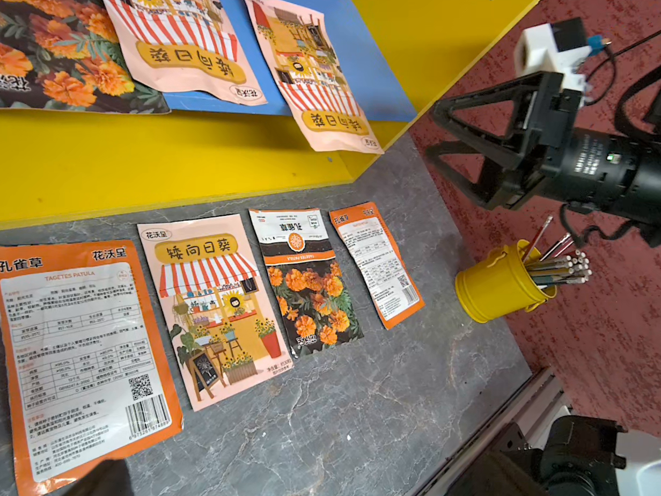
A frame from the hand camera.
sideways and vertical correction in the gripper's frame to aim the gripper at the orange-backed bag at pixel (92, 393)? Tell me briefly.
Move 158 millimeters left and 114 millimeters down.
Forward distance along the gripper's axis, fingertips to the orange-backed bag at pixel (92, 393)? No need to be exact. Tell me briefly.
Estimated 142 millimeters.
